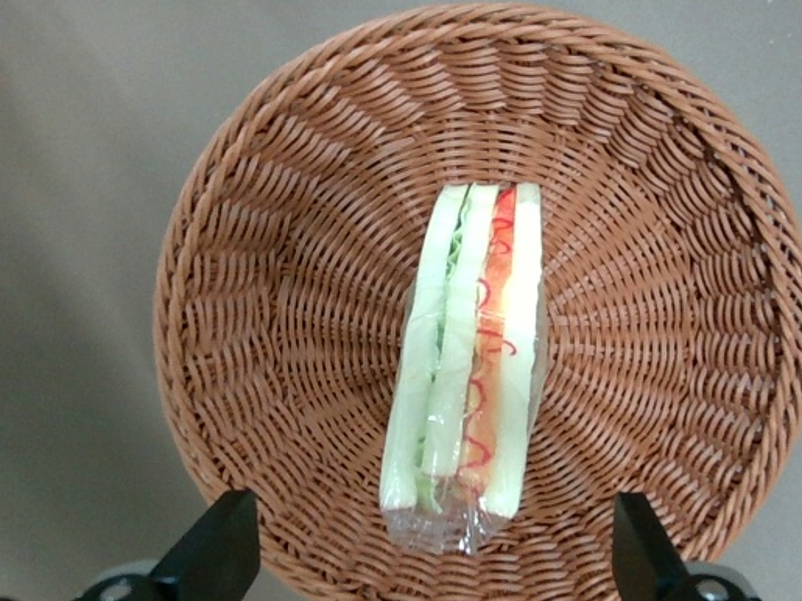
distance left right from fingers to the basket at (295,206)? Reply in plain English.
Maybe 81 mm left.
Need depth of the basket at (295,206) from the camera. Reply in plain English.
Looks like 299 mm.
